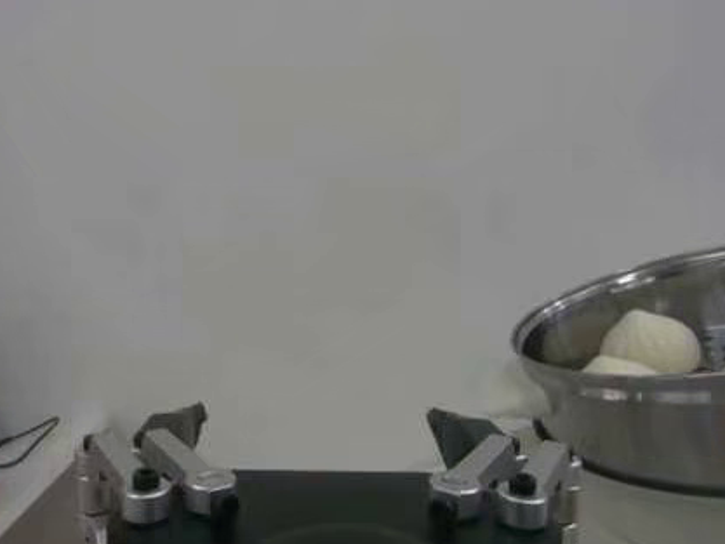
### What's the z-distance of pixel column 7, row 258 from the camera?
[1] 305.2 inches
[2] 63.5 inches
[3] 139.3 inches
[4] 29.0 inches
[4] 29.0 inches

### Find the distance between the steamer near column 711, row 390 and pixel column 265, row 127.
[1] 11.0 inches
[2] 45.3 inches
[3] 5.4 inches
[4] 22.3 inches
[4] 22.3 inches

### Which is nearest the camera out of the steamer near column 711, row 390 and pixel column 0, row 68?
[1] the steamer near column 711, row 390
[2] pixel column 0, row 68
[1] the steamer near column 711, row 390

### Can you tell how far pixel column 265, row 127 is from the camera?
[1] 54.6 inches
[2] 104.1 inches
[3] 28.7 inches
[3] 28.7 inches

